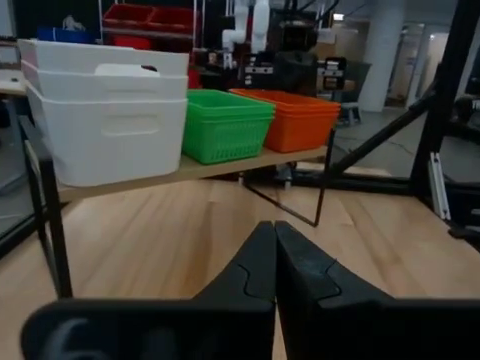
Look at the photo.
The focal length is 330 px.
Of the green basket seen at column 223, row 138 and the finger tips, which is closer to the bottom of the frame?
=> the finger tips
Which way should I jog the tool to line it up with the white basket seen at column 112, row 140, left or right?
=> left
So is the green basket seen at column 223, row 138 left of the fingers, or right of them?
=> left
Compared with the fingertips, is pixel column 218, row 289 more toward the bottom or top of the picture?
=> bottom
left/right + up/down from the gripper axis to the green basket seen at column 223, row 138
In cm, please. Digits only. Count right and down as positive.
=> -4.0, +2.9
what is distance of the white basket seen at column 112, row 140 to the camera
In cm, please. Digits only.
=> 31.6
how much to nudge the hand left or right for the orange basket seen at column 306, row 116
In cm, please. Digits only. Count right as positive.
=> +7.2
